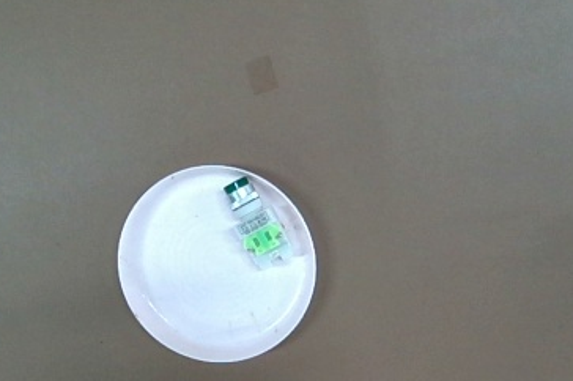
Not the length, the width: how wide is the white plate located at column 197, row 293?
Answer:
0.185m
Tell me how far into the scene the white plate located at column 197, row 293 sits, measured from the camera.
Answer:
0.581m
